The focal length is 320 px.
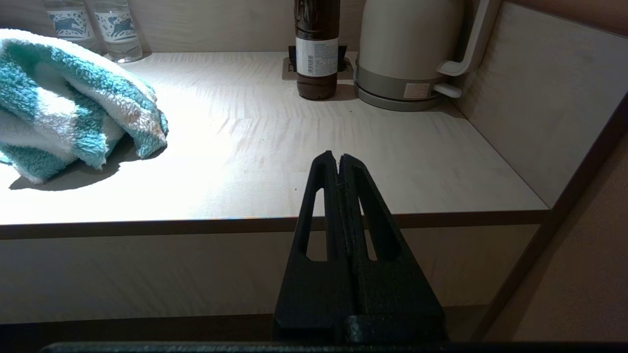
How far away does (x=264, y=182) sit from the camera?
1.087 feet

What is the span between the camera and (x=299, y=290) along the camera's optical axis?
76mm

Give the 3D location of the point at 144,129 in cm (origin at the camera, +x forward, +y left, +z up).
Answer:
(35.4, 19.2, 5.5)

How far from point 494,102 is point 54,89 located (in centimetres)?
47.8

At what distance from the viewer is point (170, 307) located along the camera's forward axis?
36.2 cm

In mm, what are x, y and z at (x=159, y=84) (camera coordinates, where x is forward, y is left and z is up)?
(545, 271, 162)

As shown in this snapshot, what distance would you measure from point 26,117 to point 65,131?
0.03 meters

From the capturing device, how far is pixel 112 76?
1.092 feet

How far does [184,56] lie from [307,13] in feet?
1.23

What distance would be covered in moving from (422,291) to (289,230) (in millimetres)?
229

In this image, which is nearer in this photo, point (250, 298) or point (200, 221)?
point (200, 221)

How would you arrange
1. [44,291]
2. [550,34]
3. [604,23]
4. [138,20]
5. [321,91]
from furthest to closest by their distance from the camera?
[138,20] → [321,91] → [44,291] → [550,34] → [604,23]

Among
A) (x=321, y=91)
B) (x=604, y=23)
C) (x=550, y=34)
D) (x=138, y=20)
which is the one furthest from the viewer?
(x=138, y=20)

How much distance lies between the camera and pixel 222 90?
1.716 ft

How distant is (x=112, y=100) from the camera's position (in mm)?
327

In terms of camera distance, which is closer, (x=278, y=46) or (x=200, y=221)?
(x=200, y=221)

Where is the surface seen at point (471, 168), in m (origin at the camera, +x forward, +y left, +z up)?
(0.355, -0.175, 0.010)

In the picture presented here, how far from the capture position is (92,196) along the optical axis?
311mm

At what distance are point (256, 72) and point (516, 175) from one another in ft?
1.50

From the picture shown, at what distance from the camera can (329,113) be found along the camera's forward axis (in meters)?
0.46

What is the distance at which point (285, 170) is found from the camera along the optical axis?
0.35 meters

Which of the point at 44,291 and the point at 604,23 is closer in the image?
the point at 604,23

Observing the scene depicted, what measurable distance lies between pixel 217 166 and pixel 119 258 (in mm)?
132
